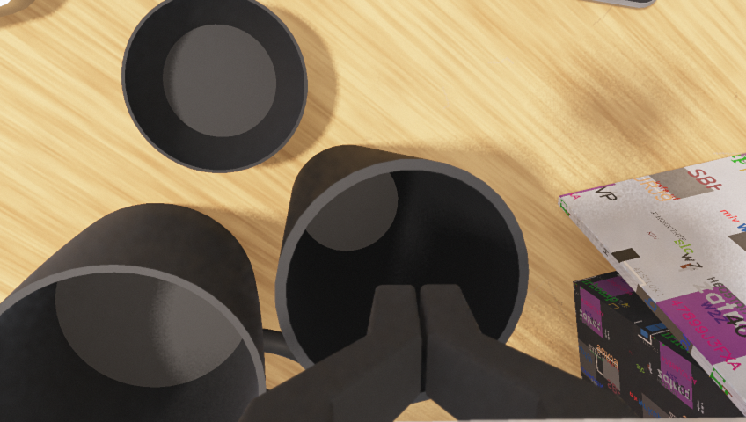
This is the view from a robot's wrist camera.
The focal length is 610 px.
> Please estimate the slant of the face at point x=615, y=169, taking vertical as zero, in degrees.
90
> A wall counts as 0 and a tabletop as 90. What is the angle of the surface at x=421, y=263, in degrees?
6
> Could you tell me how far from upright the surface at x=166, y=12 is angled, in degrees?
17
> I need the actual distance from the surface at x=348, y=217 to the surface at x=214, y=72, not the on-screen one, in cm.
9
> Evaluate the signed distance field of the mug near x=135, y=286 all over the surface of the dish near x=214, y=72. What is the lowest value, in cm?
2
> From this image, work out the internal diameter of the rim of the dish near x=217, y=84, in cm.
7
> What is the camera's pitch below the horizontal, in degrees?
72
